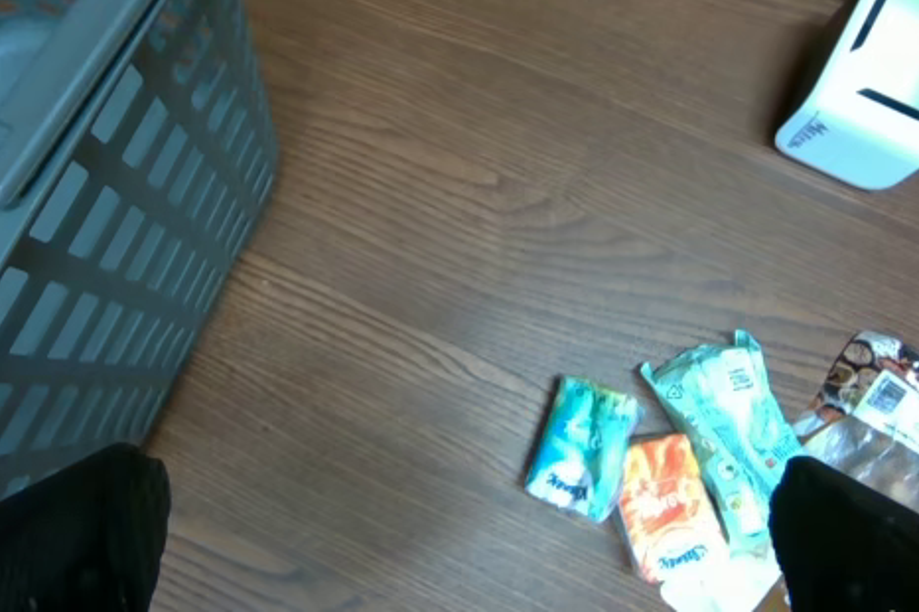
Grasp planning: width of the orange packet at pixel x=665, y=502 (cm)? 5.1 centimetres or so.
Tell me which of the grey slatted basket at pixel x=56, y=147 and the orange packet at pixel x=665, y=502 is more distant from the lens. The orange packet is more distant.
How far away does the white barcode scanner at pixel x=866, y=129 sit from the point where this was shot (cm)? The camera is 41.1 centimetres from the white barcode scanner at pixel x=866, y=129.
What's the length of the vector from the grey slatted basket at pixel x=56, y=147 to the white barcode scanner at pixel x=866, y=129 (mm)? Somewhere around 445 millimetres.
